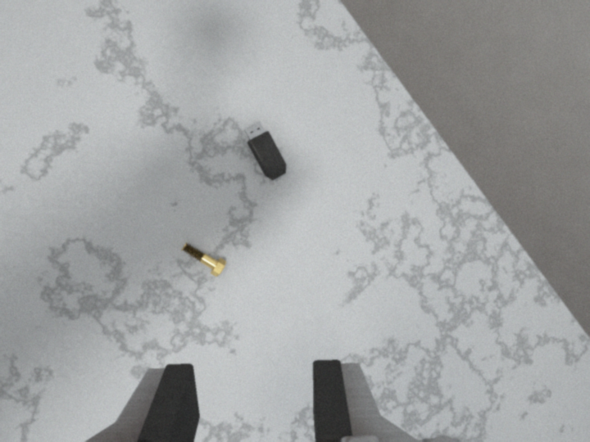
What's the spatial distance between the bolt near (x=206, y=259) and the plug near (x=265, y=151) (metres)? around 0.10 meters
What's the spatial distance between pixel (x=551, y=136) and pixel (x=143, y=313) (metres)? around 0.65 meters
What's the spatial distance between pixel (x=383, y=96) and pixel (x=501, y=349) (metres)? around 0.26 meters
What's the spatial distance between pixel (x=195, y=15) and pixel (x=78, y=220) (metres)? around 0.18 meters
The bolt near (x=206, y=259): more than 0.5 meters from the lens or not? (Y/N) N
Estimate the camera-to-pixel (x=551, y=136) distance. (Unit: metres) around 0.69 meters
